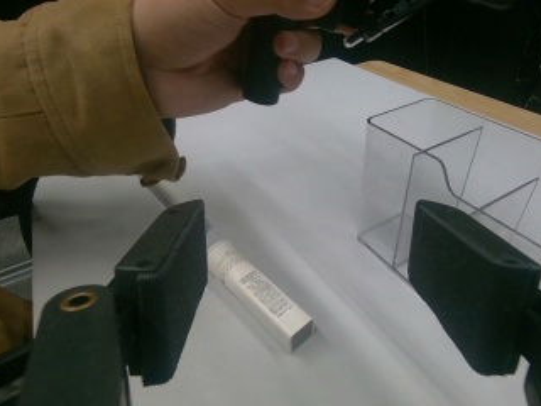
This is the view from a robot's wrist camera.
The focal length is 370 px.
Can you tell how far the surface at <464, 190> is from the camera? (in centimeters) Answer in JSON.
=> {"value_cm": 25.7}
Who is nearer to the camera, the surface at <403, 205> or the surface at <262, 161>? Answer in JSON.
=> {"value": "surface at <403, 205>"}
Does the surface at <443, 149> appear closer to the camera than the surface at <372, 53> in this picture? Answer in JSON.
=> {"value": true}
